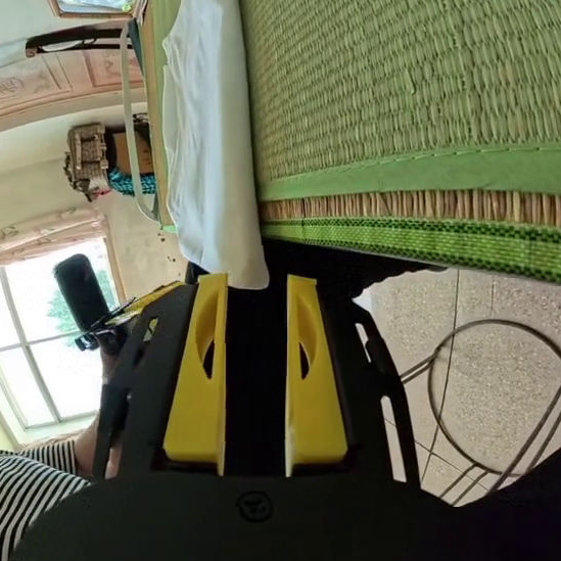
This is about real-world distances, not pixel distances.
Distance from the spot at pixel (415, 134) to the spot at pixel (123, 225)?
Approximately 3.79 metres.
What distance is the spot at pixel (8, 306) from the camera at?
Depth: 2.77 metres.
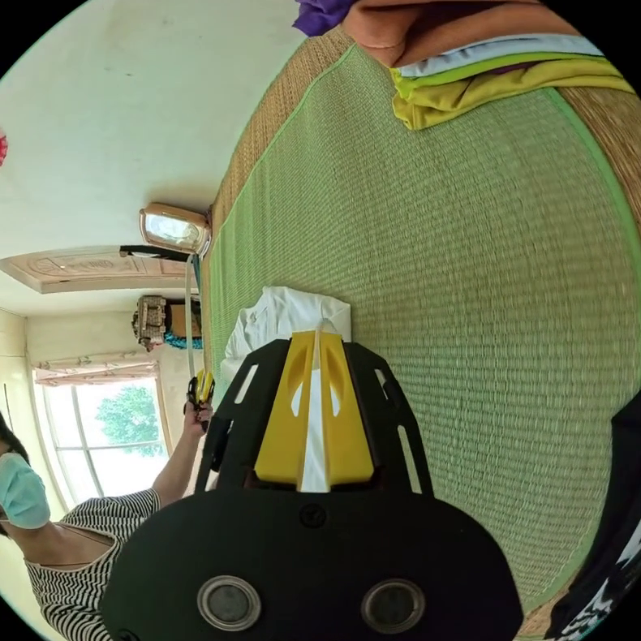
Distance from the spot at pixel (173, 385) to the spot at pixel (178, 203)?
Approximately 3.26 metres.
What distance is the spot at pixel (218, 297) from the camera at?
Depth: 1.03 metres.
